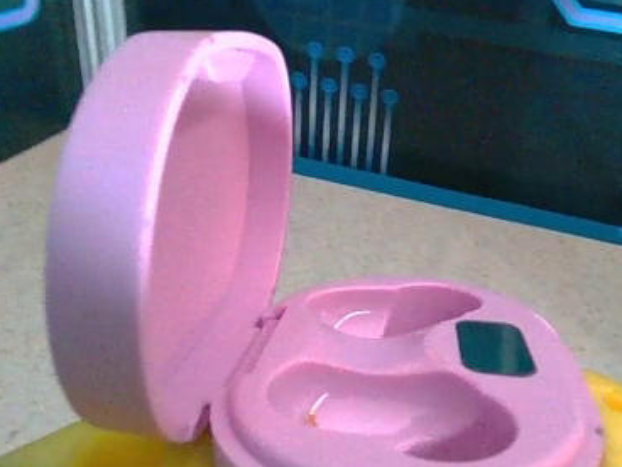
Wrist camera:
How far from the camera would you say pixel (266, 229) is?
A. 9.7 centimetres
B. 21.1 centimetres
A. 9.7 centimetres
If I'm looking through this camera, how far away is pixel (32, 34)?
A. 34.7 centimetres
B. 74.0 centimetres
B. 74.0 centimetres
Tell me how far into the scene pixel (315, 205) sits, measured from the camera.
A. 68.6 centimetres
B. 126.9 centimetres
A. 68.6 centimetres
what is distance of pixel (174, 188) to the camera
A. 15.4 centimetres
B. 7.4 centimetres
B. 7.4 centimetres
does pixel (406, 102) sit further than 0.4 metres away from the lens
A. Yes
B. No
A. Yes
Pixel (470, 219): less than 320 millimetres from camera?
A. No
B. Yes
A. No
